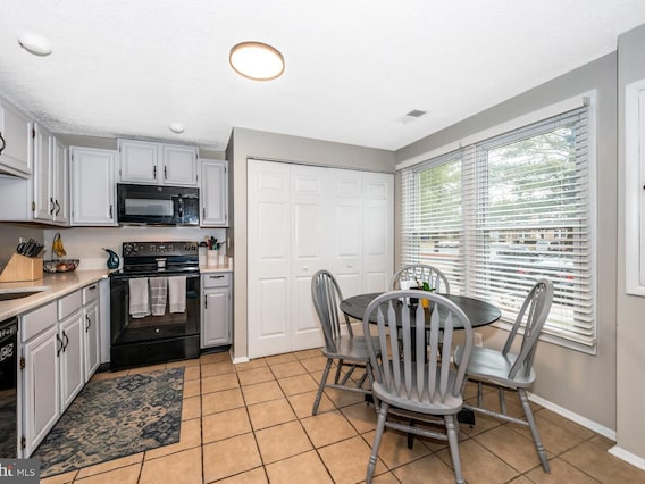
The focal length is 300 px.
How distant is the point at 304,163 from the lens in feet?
10.9

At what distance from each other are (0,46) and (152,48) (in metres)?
0.85

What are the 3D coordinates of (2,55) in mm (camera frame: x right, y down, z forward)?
(-1930, -1129, 1801)

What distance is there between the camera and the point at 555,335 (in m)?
2.11

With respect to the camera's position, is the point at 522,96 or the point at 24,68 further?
the point at 522,96

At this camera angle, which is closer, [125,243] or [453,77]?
[453,77]

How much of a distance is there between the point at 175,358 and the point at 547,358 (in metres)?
3.34

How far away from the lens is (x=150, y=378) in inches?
107

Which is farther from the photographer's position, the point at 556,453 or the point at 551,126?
the point at 551,126

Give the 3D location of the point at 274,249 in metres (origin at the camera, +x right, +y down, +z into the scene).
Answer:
(-0.52, 0.08, 3.21)

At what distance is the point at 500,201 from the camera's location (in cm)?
252

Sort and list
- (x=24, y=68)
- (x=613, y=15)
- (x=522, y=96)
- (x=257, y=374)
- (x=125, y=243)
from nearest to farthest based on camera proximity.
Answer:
(x=613, y=15), (x=24, y=68), (x=522, y=96), (x=257, y=374), (x=125, y=243)

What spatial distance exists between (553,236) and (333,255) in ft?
6.79

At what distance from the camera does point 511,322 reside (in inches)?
94.5

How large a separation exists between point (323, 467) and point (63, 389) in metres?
1.87

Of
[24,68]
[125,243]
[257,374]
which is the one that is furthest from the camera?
[125,243]

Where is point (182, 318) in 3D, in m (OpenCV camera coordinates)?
(-1.45, 0.79, 3.07)

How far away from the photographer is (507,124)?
239 cm

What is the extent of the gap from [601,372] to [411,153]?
2.63 metres

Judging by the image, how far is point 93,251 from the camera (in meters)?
3.38

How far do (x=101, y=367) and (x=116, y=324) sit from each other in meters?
0.45

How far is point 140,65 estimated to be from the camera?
1939mm

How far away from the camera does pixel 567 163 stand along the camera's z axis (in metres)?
2.06
